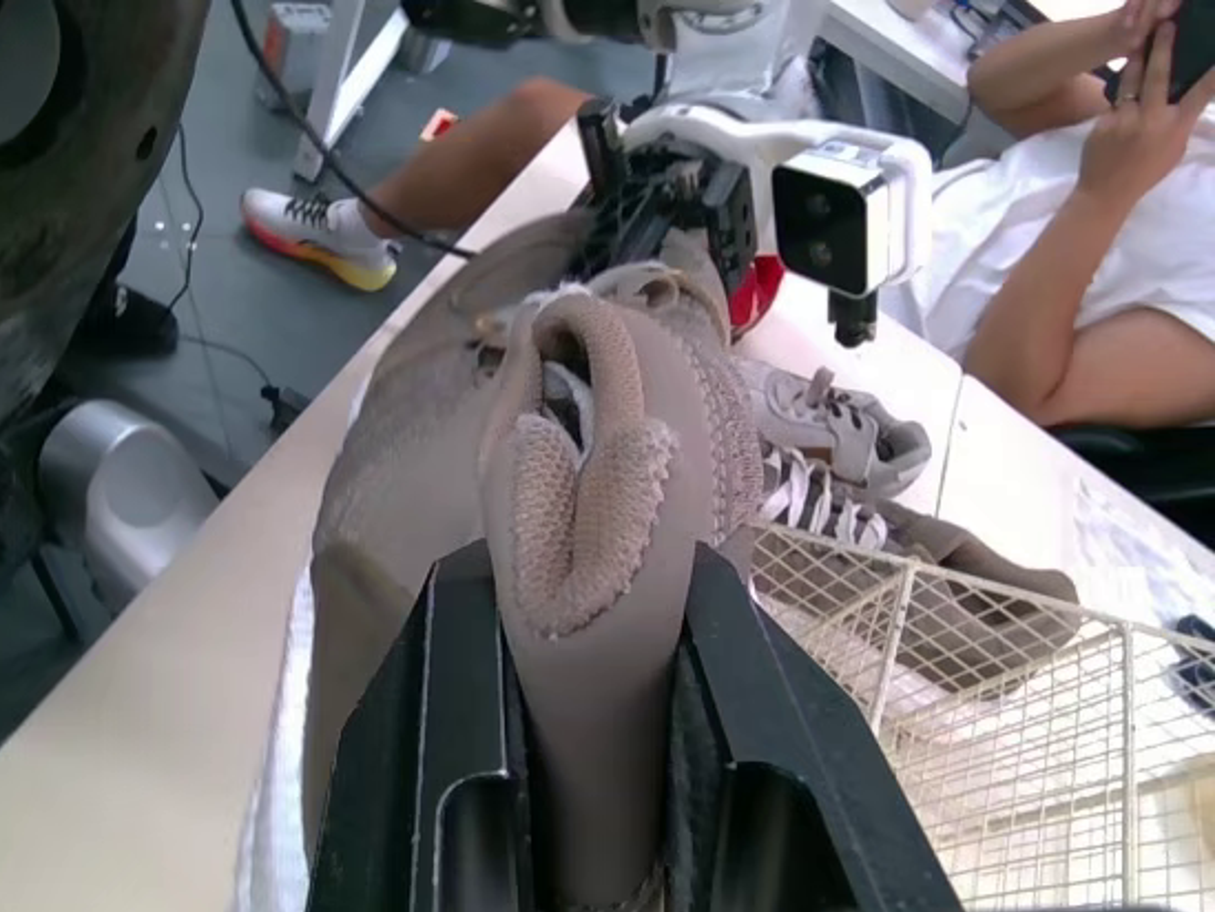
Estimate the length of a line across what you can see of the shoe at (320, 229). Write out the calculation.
Actual span ≈ 10.8 cm
Endpoints: (307, 261), (333, 202)
Span in the image = √((333 - 307)² + (261 - 202)²) = 64 px
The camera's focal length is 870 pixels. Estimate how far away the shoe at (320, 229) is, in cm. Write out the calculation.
Distance = focal length · actual span / span in the image = 870 · 10.8 / 64 = 146.8 cm
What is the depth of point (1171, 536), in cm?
73.1
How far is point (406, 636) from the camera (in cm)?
7.2
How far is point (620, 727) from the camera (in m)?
0.070
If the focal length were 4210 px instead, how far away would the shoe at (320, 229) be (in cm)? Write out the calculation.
Distance = focal length · actual span / span in the image = 4210 · 10.8 / 64 = 710.4 cm
